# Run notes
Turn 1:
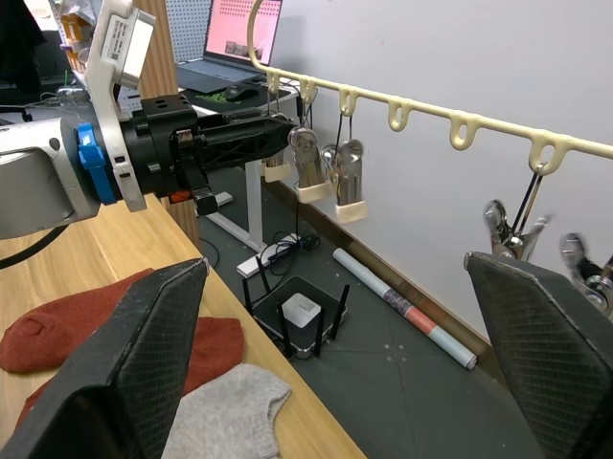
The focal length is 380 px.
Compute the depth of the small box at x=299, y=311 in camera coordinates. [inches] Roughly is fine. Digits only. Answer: 46
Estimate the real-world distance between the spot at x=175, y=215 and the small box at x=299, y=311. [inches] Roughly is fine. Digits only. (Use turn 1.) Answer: 27
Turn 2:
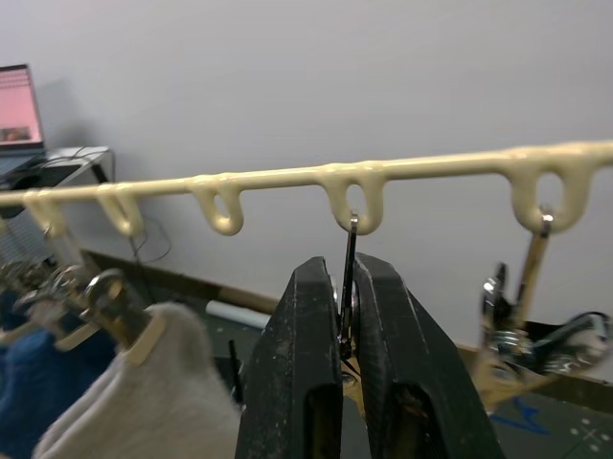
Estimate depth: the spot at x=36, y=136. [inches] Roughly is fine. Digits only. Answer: 39
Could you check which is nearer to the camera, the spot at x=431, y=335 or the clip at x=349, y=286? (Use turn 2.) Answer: spot at x=431, y=335
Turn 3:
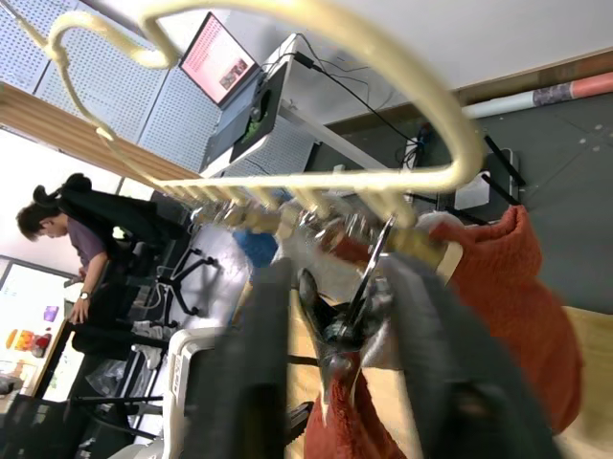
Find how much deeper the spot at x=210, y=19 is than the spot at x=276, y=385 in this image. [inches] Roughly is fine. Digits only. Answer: 45
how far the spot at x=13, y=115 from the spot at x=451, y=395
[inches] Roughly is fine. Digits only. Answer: 21
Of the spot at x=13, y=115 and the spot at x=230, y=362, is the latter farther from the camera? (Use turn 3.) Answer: No
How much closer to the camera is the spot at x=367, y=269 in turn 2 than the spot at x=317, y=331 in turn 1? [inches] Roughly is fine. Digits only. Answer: 40
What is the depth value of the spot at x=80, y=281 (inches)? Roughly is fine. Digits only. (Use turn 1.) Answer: 16
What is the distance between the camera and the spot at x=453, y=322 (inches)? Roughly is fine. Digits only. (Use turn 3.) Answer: 3
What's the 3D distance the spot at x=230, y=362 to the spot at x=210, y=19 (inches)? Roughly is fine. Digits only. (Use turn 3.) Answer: 54
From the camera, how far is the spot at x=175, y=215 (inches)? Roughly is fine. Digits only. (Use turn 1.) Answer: 22
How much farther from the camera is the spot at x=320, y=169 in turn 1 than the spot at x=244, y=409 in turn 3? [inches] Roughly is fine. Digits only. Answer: 8
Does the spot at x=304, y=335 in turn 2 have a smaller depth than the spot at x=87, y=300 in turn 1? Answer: Yes
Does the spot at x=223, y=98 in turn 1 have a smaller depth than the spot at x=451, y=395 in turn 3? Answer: No
